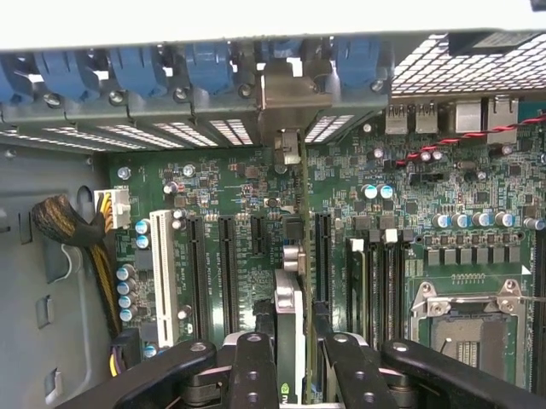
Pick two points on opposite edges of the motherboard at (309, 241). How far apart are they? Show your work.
Actual size ≈ 27.1 cm
Edges: (120, 229), (536, 257)
Size in pixels = √((536 - 120)² + (257 - 229)²) = 417 px
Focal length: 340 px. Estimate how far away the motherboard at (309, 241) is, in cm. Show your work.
Distance = focal length · actual size / size in pixels = 340 · 27.1 / 417 = 22.1 cm
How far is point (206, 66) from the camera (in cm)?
9.0
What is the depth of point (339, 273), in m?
0.218
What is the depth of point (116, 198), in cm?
19.5
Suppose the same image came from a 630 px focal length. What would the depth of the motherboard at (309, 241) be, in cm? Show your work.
Distance = focal length · actual size / size in pixels = 630 · 27.1 / 417 = 40.9 cm
